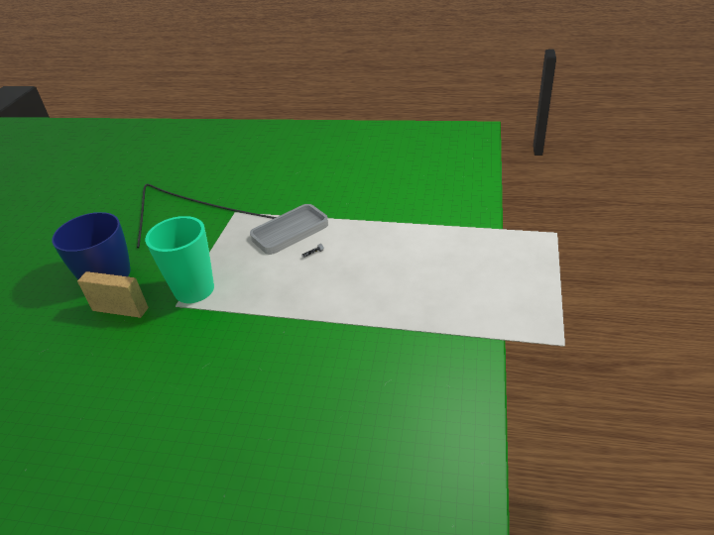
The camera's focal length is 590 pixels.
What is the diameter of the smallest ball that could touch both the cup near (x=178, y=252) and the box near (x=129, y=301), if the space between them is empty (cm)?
3.0 cm

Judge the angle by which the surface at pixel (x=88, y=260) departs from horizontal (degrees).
86 deg

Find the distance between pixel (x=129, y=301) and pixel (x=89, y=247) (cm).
14.9 cm

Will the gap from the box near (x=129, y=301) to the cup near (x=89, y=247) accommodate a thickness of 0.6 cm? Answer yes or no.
yes

